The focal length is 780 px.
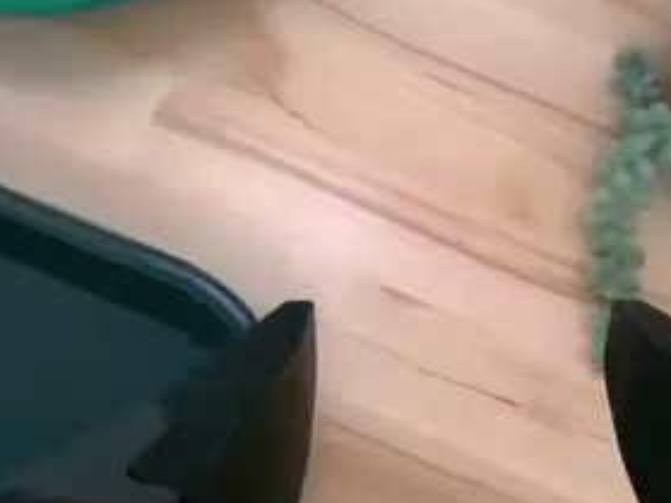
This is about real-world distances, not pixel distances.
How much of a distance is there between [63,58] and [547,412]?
0.782 ft

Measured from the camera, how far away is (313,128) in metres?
0.317

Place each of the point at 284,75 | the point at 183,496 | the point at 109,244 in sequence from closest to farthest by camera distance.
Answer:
the point at 183,496 → the point at 109,244 → the point at 284,75

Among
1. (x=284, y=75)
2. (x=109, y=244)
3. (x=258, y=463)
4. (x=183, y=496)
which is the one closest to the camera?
(x=183, y=496)

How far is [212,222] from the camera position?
0.309 meters

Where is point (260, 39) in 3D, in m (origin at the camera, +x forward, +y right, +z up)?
(0.325, -0.031, 0.089)

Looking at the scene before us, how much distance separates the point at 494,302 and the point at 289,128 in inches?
4.21

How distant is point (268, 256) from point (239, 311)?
0.031 m

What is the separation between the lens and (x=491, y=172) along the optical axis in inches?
12.38

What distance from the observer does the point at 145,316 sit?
0.298 metres

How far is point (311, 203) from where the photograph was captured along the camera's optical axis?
12.24 inches

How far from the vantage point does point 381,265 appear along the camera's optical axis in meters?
0.306

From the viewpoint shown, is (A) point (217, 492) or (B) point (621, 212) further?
(B) point (621, 212)

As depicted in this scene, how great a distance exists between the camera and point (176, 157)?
31.4 centimetres

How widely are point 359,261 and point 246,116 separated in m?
0.075

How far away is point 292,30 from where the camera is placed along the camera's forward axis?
0.327 meters

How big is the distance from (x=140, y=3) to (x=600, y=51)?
0.645ft

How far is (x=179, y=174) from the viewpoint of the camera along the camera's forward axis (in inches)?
12.31

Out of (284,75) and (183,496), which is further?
(284,75)

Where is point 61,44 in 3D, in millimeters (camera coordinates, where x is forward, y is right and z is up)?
(325, -112, 85)

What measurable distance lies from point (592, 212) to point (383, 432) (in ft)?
0.390

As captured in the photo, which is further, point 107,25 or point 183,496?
point 107,25

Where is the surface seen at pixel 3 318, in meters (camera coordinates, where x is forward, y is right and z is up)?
(0.298, -0.121, -0.024)
